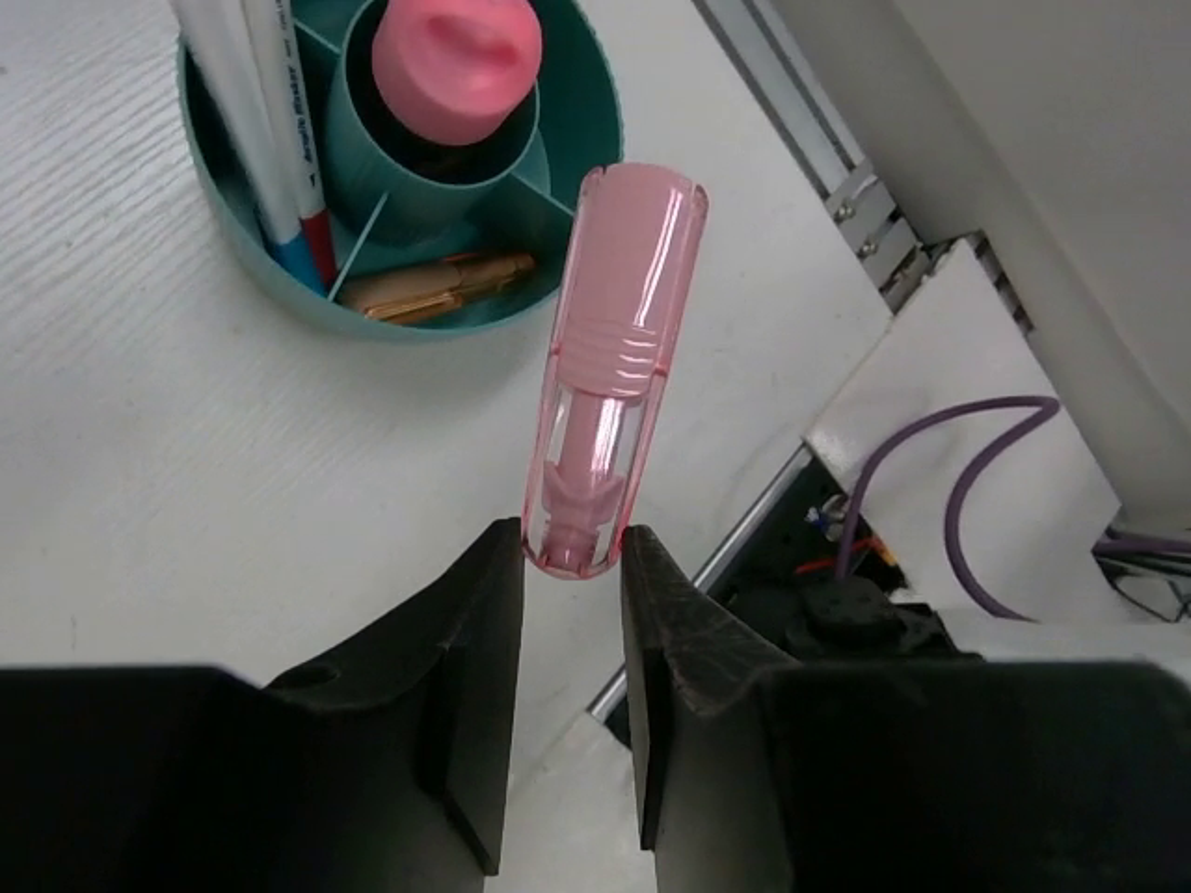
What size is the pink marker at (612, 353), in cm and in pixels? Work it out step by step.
Real size ≈ 8.0 cm
Opposite edges: (566, 579), (651, 164)
Size in pixels = √((651 − 566)² + (579 − 164)²) = 424 px
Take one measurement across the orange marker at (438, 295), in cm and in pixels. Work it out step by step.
Real size ≈ 2.2 cm
Opposite edges: (431, 263), (442, 314)
Size in pixels = √((442 − 431)² + (314 − 263)²) = 52 px
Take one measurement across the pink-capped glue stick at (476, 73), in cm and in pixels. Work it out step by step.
Real size ≈ 4.6 cm
Opposite edges: (373, 73), (536, 73)
Size in pixels = 536 − 373 = 163 px
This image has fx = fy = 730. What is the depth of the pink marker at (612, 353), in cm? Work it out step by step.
Depth = focal length × real size ÷ size in pixels = 730 × 8.0 ÷ 424 = 13.8 cm
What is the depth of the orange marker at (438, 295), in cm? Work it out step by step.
Depth = focal length × real size ÷ size in pixels = 730 × 2.2 ÷ 52 = 30.9 cm
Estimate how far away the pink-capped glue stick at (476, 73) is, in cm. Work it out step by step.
Depth = focal length × real size ÷ size in pixels = 730 × 4.6 ÷ 163 = 20.6 cm
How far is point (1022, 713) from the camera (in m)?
0.03
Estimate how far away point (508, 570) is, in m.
0.12
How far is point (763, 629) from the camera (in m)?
0.36
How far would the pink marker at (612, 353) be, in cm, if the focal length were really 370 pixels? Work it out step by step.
Depth = focal length × real size ÷ size in pixels = 370 × 8.0 ÷ 424 = 7.0 cm
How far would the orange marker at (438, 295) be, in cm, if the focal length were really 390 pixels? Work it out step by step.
Depth = focal length × real size ÷ size in pixels = 390 × 2.2 ÷ 52 = 16.5 cm
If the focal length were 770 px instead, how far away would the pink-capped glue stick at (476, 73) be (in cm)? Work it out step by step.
Depth = focal length × real size ÷ size in pixels = 770 × 4.6 ÷ 163 = 21.7 cm
